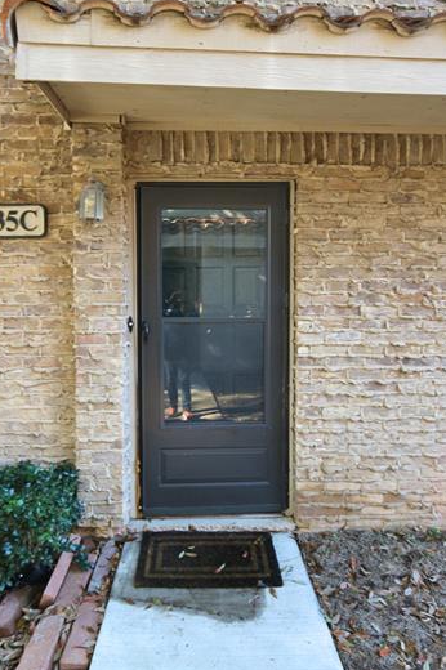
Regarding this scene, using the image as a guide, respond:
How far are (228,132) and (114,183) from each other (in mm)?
790

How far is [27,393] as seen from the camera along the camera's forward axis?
11.2 feet

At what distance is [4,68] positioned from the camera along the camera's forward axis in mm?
3204

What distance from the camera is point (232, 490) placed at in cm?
367

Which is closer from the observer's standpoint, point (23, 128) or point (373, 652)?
point (373, 652)

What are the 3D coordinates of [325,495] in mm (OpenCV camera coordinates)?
(673, 1050, 3577)

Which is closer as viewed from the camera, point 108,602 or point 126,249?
point 108,602

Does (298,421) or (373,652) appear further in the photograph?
(298,421)

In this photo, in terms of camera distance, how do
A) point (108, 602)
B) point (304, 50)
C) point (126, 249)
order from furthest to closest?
point (126, 249) > point (108, 602) > point (304, 50)

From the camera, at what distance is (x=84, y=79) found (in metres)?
2.29

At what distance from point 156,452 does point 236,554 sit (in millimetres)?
827

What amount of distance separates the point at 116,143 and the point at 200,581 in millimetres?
2566

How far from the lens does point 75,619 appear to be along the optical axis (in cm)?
270

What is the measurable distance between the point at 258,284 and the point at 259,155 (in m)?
0.83

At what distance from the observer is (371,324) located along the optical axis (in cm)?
348

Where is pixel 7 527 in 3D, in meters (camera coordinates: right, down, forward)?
(-1.14, 1.01, 2.84)

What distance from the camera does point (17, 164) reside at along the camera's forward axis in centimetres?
325

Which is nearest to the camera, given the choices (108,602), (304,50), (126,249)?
(304,50)

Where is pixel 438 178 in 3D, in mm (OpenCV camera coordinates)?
(1395, -1016, 3406)

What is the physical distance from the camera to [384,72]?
2.42 meters

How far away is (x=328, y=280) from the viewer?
344cm

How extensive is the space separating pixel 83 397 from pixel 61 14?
2093 mm

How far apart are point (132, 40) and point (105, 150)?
94 centimetres
